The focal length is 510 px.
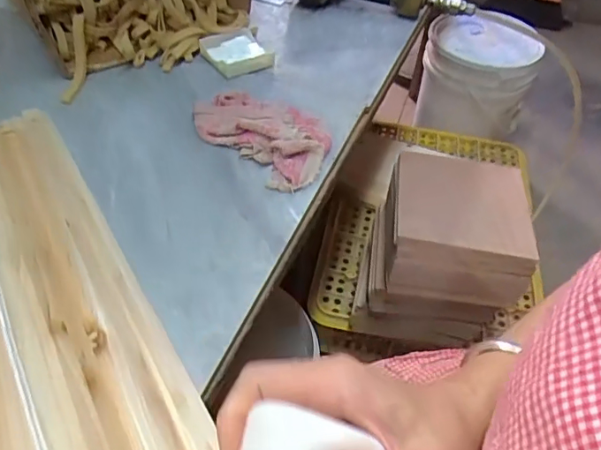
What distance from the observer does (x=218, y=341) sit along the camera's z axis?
1.262 feet

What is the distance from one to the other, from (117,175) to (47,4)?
257 mm

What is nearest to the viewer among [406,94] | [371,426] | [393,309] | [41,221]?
[371,426]

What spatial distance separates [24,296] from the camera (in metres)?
0.33

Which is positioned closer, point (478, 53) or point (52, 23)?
point (52, 23)

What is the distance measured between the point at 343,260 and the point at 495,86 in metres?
0.67

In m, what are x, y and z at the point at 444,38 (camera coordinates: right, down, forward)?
(0.369, -0.480, 1.316)

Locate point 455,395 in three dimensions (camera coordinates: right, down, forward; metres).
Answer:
(0.082, 0.090, 0.269)

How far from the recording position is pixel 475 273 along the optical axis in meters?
0.67

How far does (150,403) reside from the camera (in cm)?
32.7

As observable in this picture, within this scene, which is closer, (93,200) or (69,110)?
(93,200)

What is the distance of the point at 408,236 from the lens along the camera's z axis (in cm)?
64.0

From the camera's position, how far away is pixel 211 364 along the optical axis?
0.37 metres

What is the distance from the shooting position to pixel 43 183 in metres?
0.44

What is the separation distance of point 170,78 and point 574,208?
1730 millimetres

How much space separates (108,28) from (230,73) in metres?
0.16

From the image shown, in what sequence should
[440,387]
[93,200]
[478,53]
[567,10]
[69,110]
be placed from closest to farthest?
[440,387] → [93,200] → [69,110] → [478,53] → [567,10]

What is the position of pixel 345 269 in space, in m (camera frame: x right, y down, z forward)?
(0.080, 0.080, 0.916)

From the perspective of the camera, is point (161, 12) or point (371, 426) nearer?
point (371, 426)

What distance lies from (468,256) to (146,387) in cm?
45.5

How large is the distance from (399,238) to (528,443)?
0.47 m

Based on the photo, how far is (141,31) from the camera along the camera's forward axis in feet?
2.07

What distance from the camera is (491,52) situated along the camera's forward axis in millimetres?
1272
